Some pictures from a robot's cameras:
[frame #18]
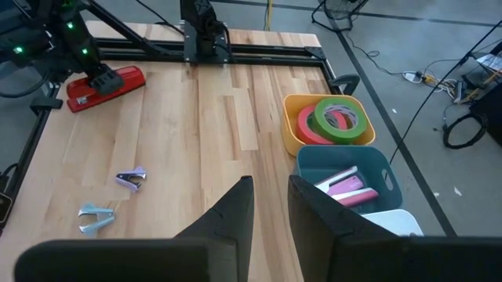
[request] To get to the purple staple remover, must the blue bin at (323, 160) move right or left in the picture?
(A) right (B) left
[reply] B
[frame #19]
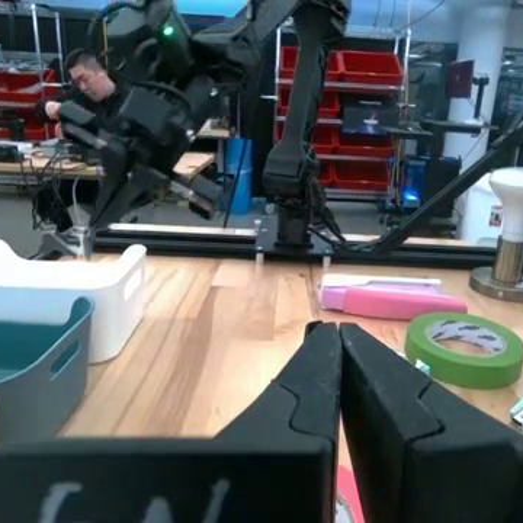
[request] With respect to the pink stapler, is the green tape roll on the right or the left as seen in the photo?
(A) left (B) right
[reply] B
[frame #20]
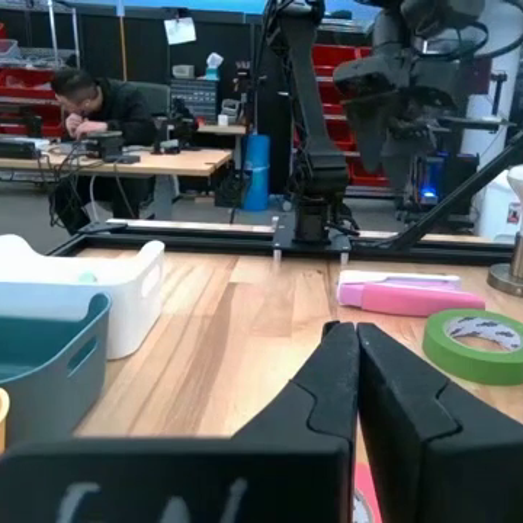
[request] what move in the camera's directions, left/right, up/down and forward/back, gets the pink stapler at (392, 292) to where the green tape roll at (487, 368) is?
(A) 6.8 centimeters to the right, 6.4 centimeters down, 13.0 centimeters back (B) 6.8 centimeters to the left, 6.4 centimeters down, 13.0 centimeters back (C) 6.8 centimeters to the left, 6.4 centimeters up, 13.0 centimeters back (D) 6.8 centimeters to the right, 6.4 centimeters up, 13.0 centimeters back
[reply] A
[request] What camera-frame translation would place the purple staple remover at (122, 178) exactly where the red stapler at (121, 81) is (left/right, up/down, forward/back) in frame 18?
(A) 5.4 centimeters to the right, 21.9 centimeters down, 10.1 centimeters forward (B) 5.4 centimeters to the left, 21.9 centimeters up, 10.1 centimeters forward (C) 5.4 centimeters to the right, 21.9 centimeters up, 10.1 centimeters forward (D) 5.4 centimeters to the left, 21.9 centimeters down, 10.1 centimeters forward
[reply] B
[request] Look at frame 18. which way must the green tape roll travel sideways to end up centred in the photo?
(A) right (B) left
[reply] B
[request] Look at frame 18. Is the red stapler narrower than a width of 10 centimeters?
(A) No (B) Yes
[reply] B
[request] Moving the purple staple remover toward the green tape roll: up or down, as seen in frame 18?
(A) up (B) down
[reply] A
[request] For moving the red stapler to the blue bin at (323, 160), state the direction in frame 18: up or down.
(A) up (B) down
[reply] B
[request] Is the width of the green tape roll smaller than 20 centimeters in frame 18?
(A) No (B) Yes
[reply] B
